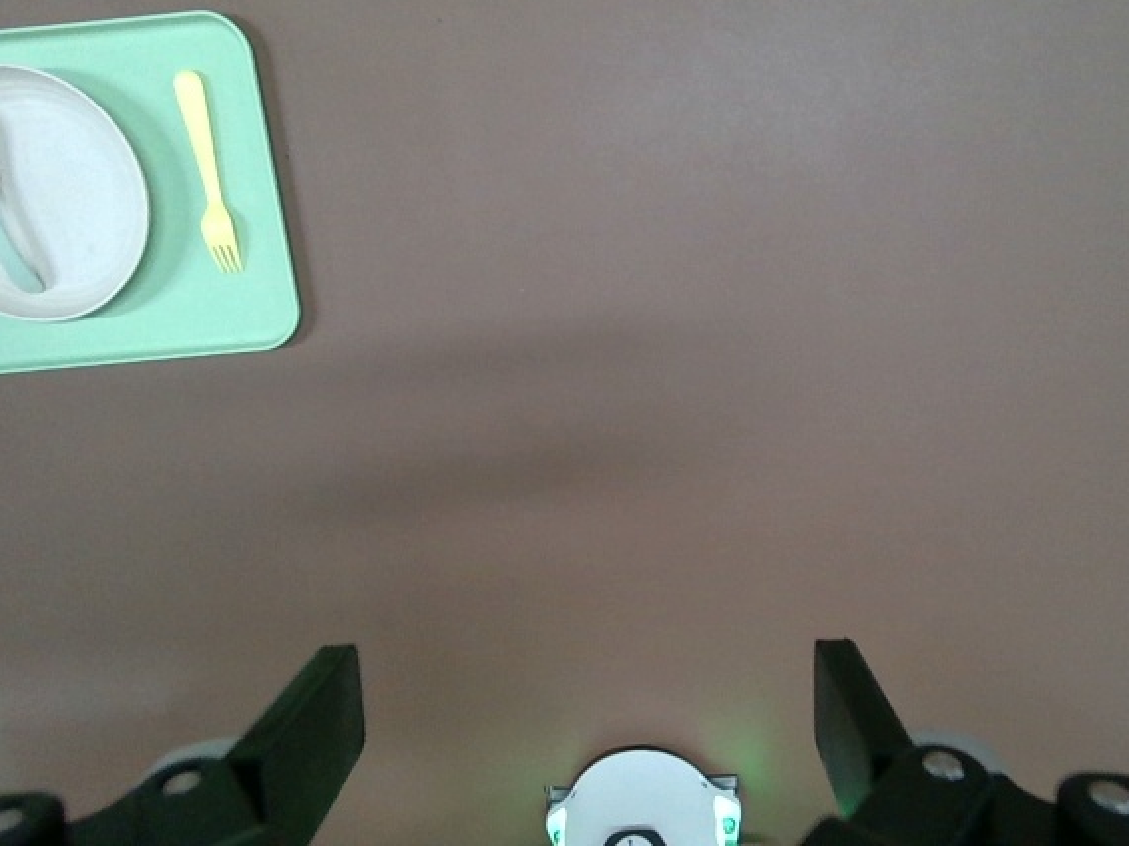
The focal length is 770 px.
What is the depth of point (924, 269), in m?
0.63
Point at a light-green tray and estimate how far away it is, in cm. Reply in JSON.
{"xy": [182, 309], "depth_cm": 64.3}
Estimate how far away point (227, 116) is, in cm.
60.6
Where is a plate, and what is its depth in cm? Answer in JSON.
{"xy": [70, 178], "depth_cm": 61.9}
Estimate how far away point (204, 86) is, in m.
0.60
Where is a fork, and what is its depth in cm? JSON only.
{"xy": [190, 90], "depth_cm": 59.8}
